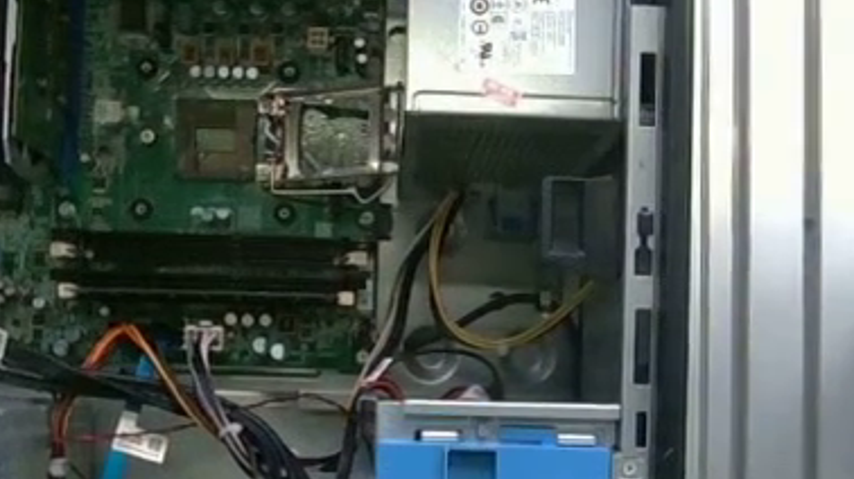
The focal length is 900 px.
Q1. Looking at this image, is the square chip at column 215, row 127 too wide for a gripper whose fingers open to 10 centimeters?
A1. Nope.

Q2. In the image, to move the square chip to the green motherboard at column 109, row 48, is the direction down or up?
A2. up

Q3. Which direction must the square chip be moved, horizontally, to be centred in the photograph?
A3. right

